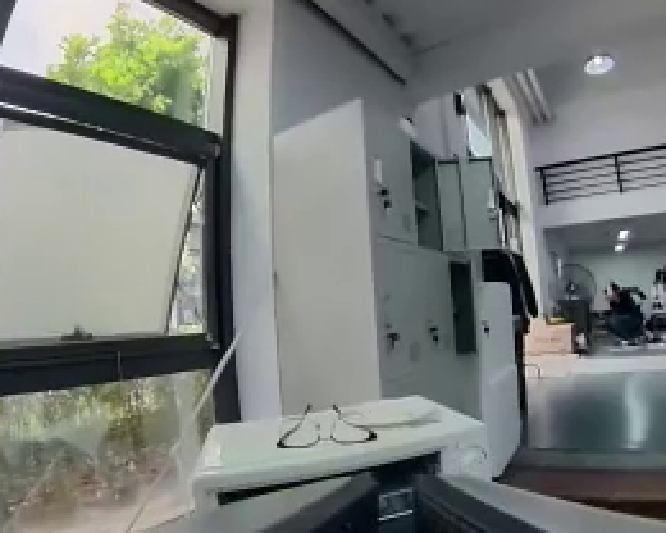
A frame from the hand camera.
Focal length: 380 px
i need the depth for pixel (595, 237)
Its depth is about 5.20m.
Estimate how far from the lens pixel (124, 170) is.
The depth is 1.37m.
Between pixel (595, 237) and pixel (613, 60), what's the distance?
Just about 2.93m.
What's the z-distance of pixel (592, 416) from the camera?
It's roughly 2.28m from the lens.
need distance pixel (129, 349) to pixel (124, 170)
Close to 0.65m.
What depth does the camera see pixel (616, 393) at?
Its depth is about 2.67m.
